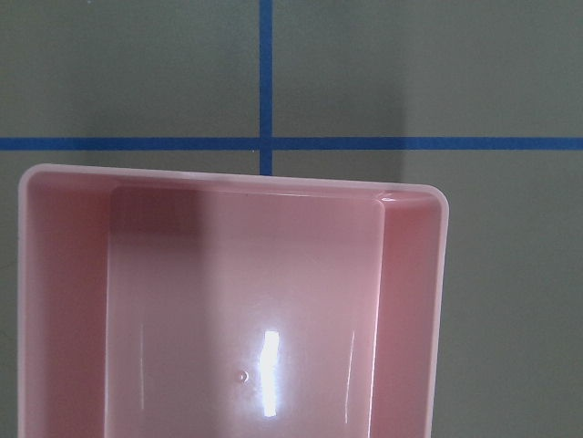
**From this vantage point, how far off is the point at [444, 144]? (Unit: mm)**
~344mm

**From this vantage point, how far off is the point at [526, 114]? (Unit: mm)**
~344mm

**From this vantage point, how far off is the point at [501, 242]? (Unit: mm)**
~352mm

